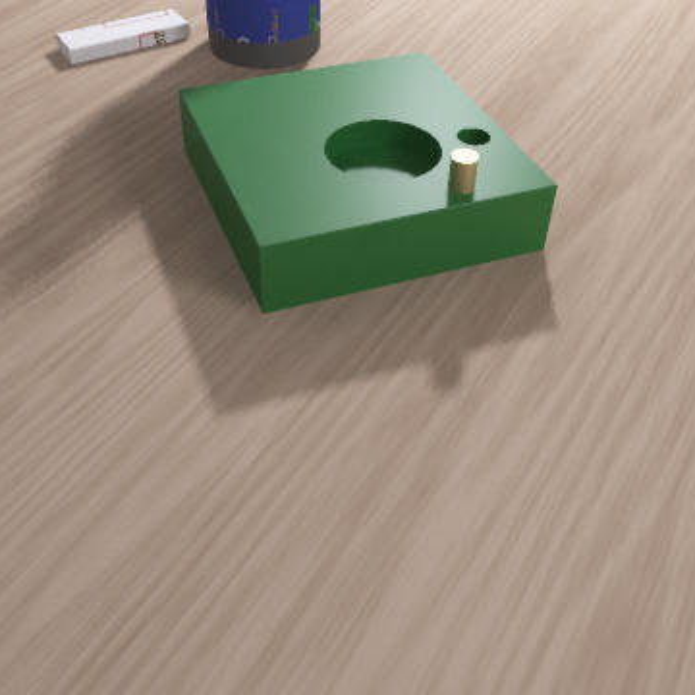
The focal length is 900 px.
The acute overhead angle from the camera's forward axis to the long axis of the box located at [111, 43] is 57 deg.
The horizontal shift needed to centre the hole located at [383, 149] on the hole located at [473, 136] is 41 mm.
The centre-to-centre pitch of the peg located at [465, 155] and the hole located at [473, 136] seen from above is 41 mm.
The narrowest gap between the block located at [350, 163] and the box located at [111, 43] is 115 mm.
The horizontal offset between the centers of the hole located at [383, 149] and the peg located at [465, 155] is 41 mm.
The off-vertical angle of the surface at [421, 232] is 0 deg.
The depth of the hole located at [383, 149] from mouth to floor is 13 mm.
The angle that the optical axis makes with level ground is 43 deg.
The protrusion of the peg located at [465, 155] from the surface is 14 mm.
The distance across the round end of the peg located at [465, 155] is 11 mm.
